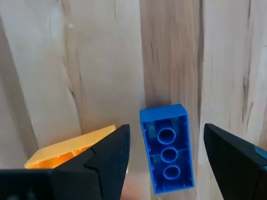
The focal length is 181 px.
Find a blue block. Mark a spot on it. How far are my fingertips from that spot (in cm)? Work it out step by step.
Where the fingertips would meet: pixel (169, 130), depth: about 10.9 cm
Blue block: pixel (164, 147), depth: about 12.4 cm
Forward = object depth - fingertip depth = 12.4 - 10.9 = 1.5 cm
Right of the fingertips: about -0.1 cm
Down from the fingertips: about 1.4 cm
Straight-line distance = sqrt(forward^2 + right^2 + down^2) = sqrt(1.5^2 + (-0.1)^2 + 1.4^2) = 2.1 cm
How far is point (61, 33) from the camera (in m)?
0.120
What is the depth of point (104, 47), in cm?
12.5
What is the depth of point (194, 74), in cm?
13.6
